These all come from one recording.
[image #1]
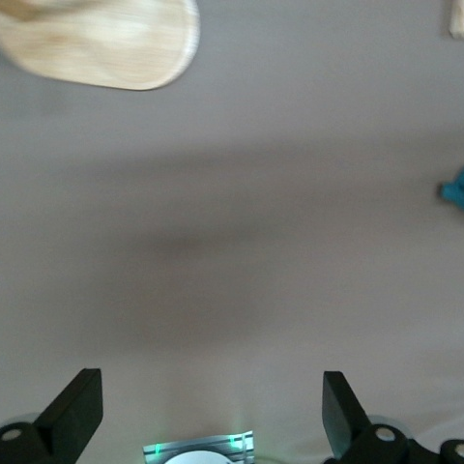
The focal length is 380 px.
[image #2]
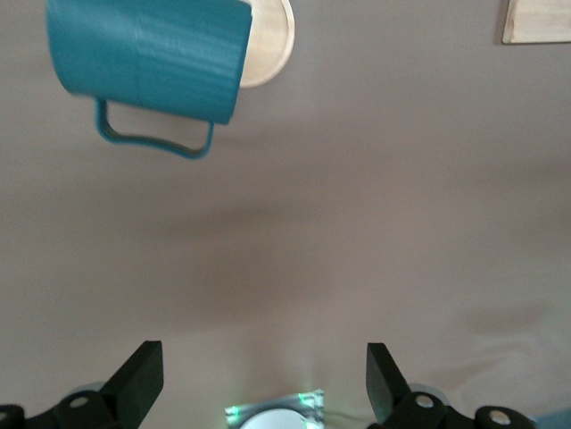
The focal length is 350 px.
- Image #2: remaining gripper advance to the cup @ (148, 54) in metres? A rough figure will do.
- 0.11 metres
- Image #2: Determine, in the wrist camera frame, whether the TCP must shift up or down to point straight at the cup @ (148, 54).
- up
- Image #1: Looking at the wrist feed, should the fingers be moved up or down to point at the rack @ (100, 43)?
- up
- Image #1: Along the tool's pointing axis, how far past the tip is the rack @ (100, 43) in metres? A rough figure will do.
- 0.27 metres
